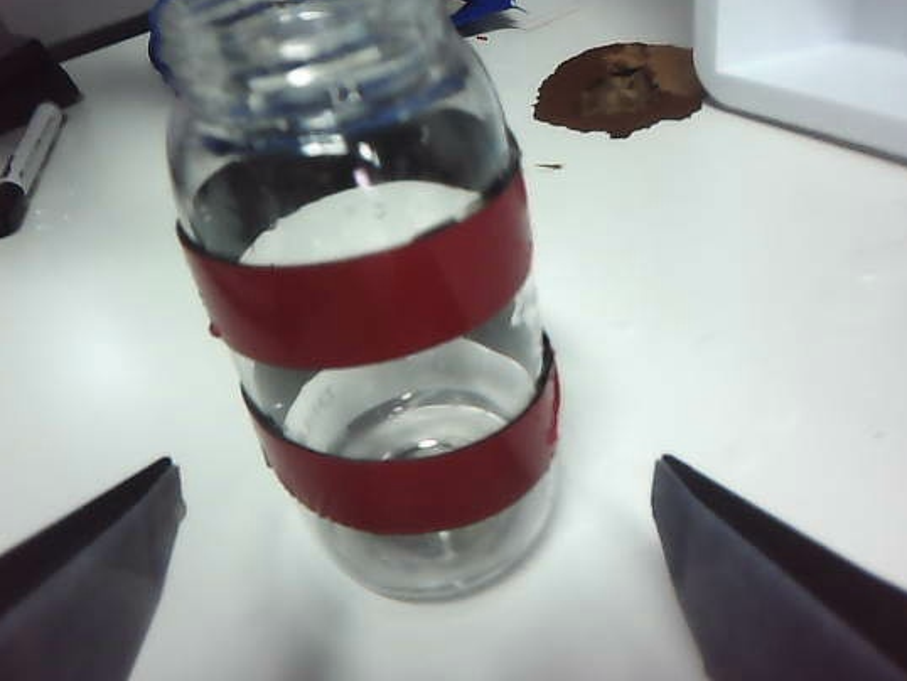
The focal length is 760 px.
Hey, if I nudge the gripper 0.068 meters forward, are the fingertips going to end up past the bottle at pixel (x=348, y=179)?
yep
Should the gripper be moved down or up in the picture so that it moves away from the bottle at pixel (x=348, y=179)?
down
